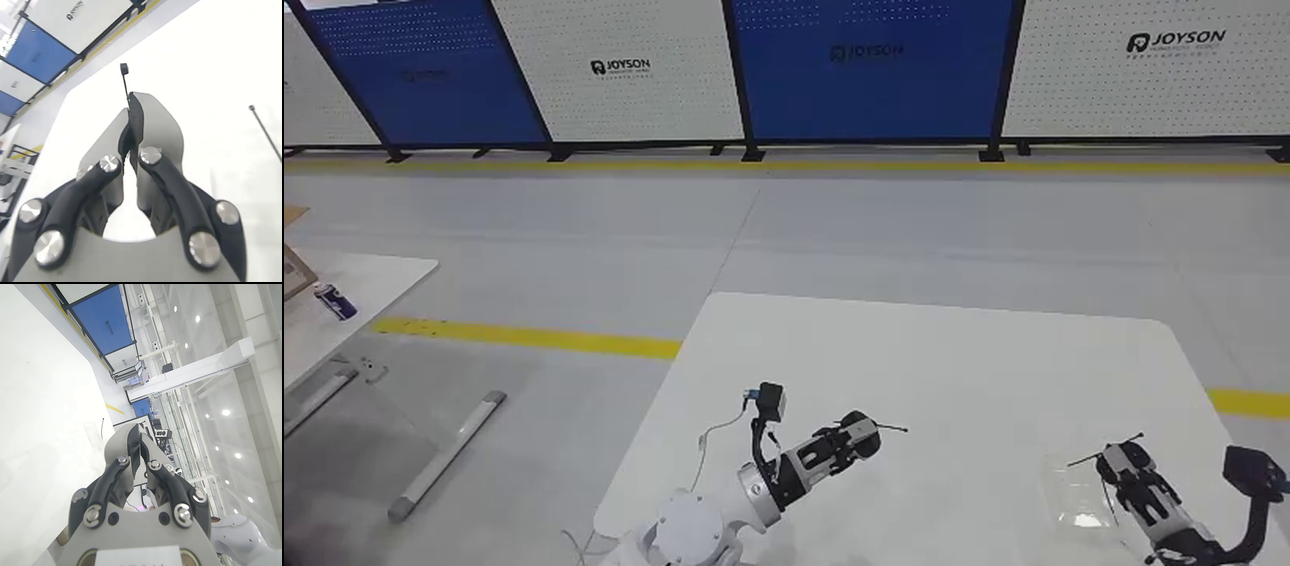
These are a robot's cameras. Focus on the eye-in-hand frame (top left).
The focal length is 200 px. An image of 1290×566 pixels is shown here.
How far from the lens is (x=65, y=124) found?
2.335 feet

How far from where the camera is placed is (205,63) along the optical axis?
341mm

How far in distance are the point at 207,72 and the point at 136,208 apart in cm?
25.6

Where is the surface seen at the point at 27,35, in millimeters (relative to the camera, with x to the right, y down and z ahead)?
(-1607, -1500, 2609)

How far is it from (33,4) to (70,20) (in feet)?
1.454

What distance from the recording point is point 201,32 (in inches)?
15.03

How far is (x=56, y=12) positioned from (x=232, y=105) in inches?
110.27

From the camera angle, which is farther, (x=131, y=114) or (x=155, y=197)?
(x=131, y=114)

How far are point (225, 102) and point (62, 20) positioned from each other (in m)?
2.821

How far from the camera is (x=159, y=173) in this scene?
82mm

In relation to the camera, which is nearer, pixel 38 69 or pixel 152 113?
pixel 152 113

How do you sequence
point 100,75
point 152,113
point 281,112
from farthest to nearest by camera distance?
point 100,75 → point 281,112 → point 152,113

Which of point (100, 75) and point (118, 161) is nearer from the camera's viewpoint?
point (118, 161)

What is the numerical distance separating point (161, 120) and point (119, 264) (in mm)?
62

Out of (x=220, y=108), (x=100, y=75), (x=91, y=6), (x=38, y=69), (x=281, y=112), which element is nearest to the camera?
(x=281, y=112)

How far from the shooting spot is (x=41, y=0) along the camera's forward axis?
7.001ft

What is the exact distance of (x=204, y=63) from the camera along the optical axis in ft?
1.125

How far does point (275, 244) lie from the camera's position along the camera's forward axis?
19.1 cm

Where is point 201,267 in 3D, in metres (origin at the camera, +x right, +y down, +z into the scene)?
(0.016, 0.033, 0.060)

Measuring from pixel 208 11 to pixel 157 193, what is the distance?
45.3cm

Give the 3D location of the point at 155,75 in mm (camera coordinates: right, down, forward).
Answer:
(33, -155, 446)

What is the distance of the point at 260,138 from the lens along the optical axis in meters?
0.229

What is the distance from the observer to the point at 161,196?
0.277 ft
